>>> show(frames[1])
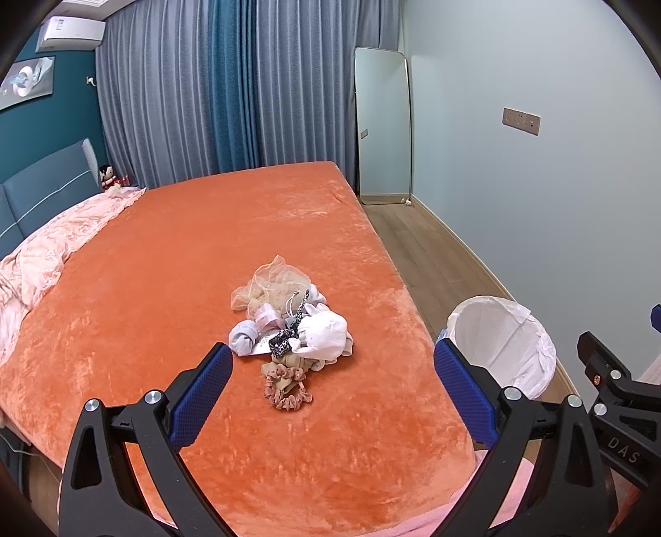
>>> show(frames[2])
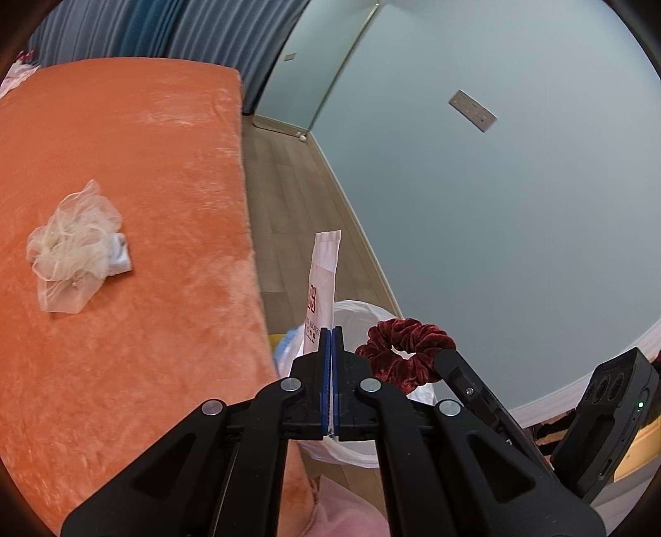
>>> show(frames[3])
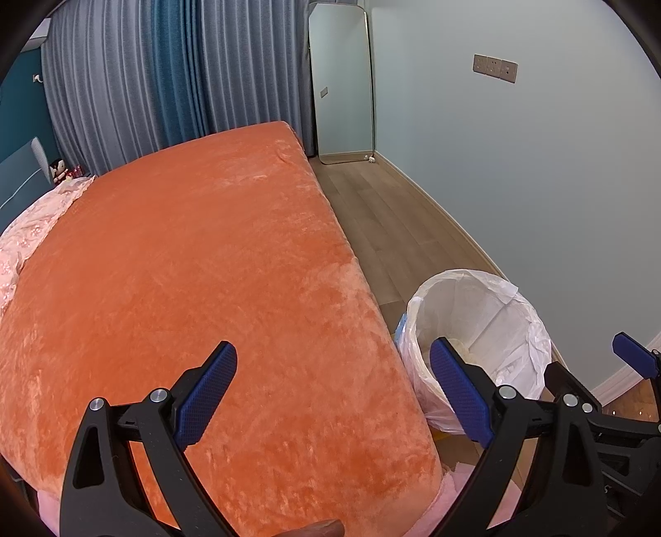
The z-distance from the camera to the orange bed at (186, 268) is 0.46 m.
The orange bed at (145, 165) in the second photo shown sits 0.37 m from the camera.
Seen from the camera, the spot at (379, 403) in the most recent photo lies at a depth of 0.28 m.
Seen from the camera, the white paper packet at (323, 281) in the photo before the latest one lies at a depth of 0.14 m.
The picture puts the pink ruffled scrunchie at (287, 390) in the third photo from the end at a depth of 0.36 m.
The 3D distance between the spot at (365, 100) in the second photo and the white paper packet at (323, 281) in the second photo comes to 1.63 m.
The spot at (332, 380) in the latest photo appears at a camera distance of 0.30 m.
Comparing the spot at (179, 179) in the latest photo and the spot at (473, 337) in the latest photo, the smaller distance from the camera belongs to the spot at (473, 337) in the latest photo.
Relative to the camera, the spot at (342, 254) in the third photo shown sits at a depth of 0.48 m.
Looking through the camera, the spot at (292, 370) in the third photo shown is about 0.31 m away.
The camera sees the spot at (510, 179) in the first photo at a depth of 0.99 m.
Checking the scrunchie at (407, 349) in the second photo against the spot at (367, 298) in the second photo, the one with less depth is the scrunchie at (407, 349) in the second photo.
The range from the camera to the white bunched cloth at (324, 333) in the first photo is 0.38 m.
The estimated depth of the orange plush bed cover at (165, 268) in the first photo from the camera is 0.66 m.
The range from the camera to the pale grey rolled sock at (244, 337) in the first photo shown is 0.42 m.
